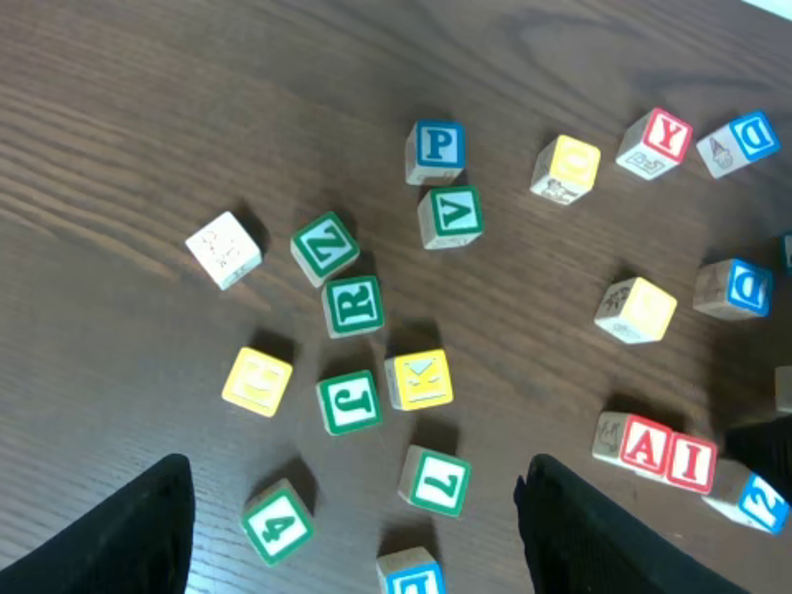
1. How far ahead along the tool axis is the cream fish block at (x=568, y=162) from the TCP? Report lengths in centimeters.
approx. 26.8 centimetres
2. how to center the jaws on the cream fish block at (x=568, y=162)? left or right, up or down, how much
Report lengths in centimeters.
13.5 centimetres to the right and 0.1 centimetres up
3. Are my fingertips within 10 centimetres of the cube at (x=436, y=472)? (Y/N)
N
4. How far away is the green lettered block at (x=347, y=395) from the hand's fingertips? Report lengths in centimeters.
approx. 20.0 centimetres
